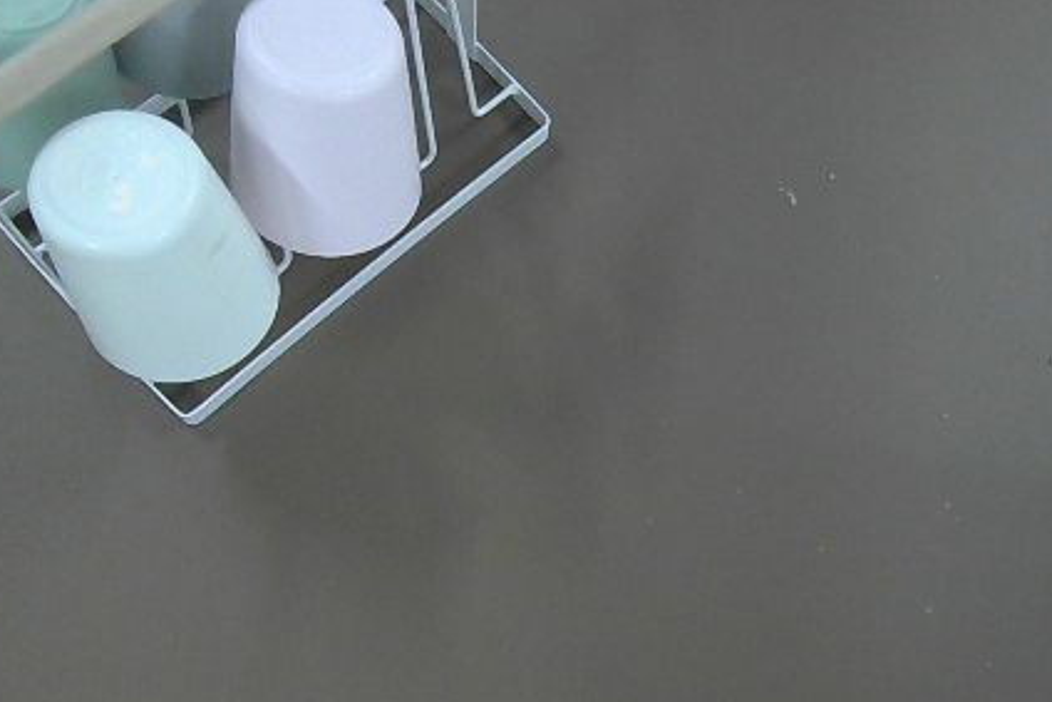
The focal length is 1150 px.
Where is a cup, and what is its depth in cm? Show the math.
Pixel: (167, 269)
Edge pixels: (85, 120), (219, 371)
Apparent size = sqrt((219 - 85)**2 + (371 - 120)**2) = 285 px
True size ~ 10.3 cm
Depth = focal length * true size / apparent size = 1150 * 10.3 / 285 = 41.6 cm
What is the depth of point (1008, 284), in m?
0.607
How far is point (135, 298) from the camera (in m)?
0.402
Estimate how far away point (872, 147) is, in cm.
61.3
